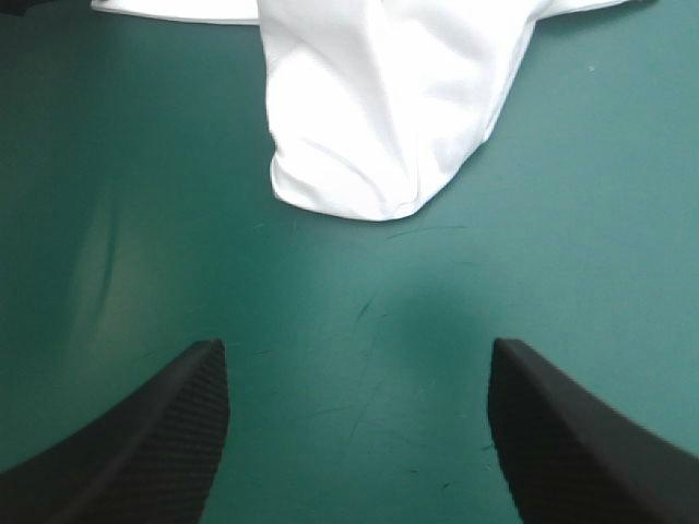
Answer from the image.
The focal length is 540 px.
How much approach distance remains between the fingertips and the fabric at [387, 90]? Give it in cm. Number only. 21.5
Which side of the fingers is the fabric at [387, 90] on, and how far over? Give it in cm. 2.0 to the right
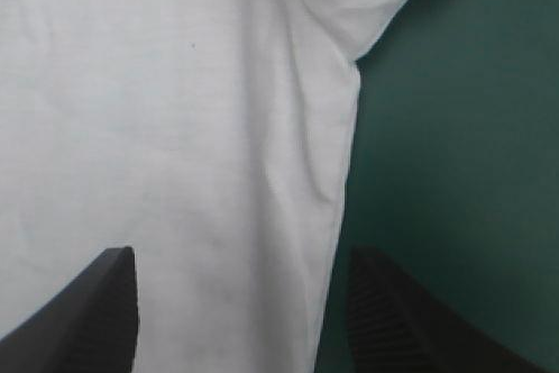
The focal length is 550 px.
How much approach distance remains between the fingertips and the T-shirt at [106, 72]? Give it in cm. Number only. 8.5
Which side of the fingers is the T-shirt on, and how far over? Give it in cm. 4.5 to the left
